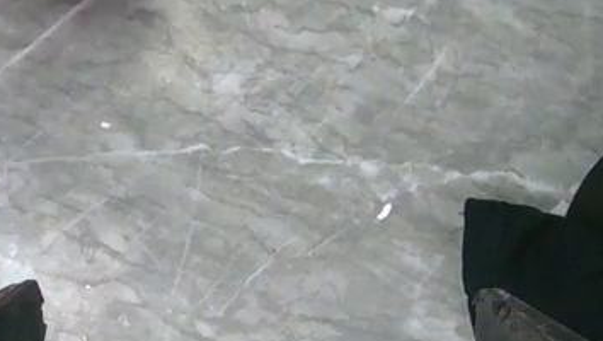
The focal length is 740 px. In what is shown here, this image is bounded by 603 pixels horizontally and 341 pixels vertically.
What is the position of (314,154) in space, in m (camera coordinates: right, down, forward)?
(0.005, -0.007, 0.324)

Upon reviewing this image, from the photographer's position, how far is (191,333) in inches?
12.95

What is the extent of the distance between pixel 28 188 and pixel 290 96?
0.415ft

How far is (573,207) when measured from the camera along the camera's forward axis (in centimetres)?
30.6

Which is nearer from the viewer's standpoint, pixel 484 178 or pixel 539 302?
pixel 539 302

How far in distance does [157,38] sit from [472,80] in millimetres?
138

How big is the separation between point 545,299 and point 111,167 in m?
0.19

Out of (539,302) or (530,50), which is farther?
(530,50)

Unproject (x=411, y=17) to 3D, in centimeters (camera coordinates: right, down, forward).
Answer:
(4.6, -6.4, 32.0)

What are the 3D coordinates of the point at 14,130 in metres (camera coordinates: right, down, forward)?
(-0.131, -0.018, 0.333)

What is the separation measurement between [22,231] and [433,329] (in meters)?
0.19

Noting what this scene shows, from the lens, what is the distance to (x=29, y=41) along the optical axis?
33.2 centimetres

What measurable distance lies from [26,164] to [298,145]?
125mm

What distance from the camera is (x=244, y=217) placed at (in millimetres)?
327

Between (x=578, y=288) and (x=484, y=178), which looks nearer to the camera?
(x=578, y=288)

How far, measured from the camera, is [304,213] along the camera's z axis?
0.33m

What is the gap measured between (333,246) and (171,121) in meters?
0.09

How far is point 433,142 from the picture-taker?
32.0cm

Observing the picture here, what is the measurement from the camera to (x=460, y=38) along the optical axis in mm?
319

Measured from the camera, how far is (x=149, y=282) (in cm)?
33.0

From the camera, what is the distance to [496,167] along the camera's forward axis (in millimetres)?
319
